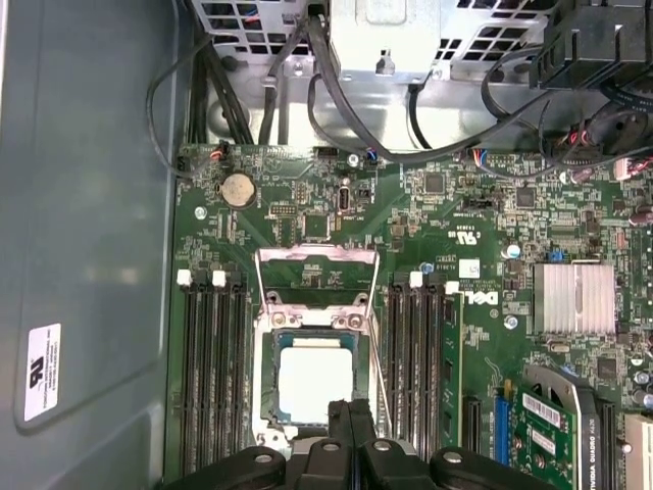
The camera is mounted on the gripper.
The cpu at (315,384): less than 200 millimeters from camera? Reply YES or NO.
NO
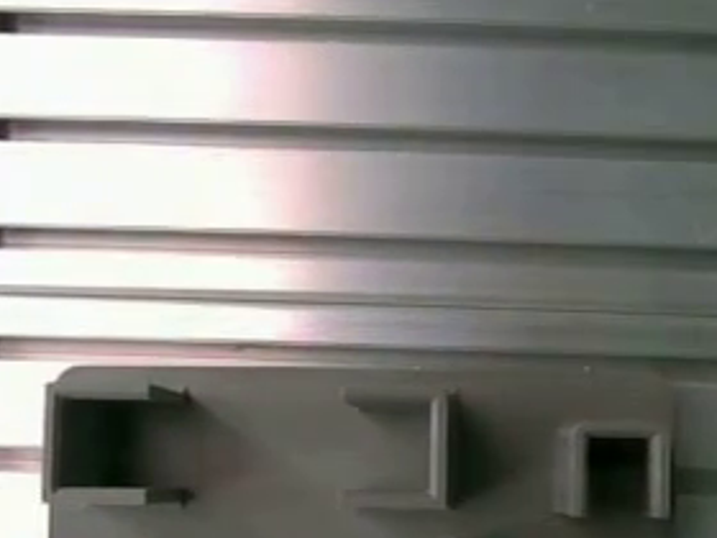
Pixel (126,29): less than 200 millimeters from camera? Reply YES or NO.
NO
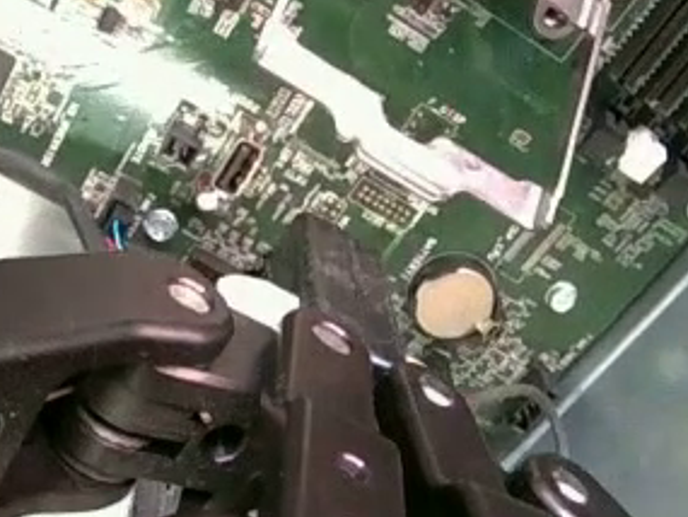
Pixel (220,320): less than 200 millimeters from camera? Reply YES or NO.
YES
